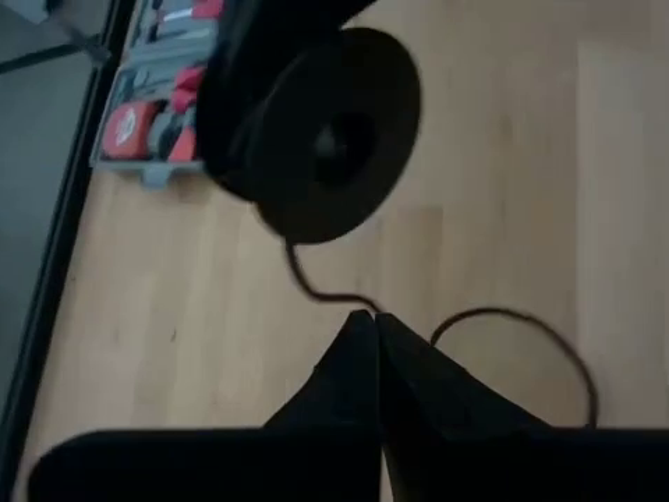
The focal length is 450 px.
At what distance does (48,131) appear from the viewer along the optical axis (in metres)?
1.961

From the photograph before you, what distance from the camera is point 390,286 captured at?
1.059 ft

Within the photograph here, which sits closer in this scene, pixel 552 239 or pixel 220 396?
pixel 552 239

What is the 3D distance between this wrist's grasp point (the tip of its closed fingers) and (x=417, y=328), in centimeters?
20.7

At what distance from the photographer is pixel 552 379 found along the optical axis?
0.267 m

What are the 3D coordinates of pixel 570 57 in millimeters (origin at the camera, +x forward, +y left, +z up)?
(312, -164, 134)

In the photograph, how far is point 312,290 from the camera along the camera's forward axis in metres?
0.346

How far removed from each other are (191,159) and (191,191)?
1.27 inches

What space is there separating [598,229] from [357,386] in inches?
10.46

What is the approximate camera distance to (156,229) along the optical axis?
1.418 feet

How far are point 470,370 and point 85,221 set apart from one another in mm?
415

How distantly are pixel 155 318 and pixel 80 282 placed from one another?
0.379ft

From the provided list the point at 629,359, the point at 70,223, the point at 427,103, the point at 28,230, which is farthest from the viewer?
the point at 28,230

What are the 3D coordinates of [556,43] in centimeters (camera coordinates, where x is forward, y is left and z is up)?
(31.8, -15.7, 14.6)

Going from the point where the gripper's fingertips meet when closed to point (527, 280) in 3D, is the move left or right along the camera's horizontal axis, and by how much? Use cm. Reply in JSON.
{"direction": "right", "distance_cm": 11.3}

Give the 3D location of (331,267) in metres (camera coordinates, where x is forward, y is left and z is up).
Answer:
(0.346, 0.003, -0.012)

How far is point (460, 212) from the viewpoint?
31.6 cm

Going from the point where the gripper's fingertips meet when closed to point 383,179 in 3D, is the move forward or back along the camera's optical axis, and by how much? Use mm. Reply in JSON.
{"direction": "forward", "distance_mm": 51}

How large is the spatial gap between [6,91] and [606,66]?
2698 millimetres

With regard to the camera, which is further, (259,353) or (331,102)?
(259,353)

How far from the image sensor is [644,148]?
27.8cm

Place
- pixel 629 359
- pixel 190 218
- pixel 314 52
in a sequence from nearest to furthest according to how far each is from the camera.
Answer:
pixel 314 52
pixel 629 359
pixel 190 218

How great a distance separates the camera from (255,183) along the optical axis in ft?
0.452

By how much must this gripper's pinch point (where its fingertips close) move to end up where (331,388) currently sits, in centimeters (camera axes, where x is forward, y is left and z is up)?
(-4.2, 1.0, -0.1)

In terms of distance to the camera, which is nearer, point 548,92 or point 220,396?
point 548,92

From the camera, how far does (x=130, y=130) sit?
442 mm

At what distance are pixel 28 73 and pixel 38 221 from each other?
0.853 metres
